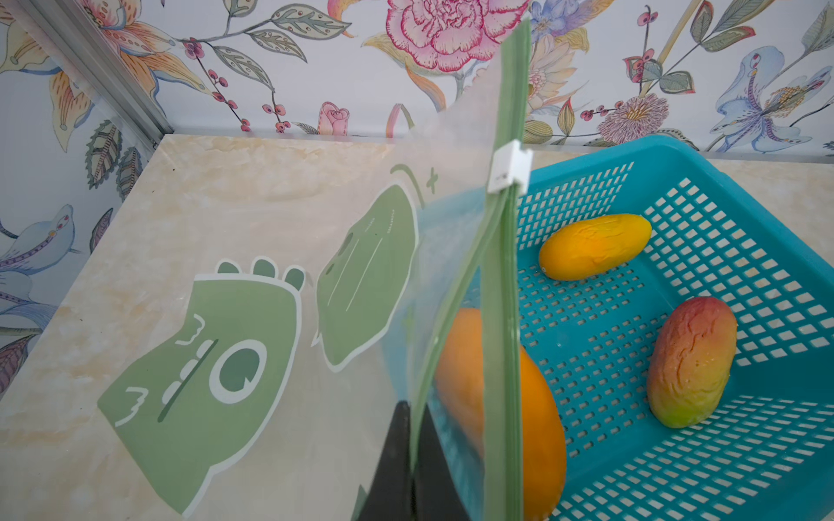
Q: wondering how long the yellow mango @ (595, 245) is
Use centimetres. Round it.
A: 12
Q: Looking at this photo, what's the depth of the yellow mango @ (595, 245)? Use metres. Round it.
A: 0.29
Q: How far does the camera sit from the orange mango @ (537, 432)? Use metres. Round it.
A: 0.20
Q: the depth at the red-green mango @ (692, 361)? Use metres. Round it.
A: 0.25
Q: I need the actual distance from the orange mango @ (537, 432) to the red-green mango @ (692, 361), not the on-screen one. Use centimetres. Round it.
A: 16
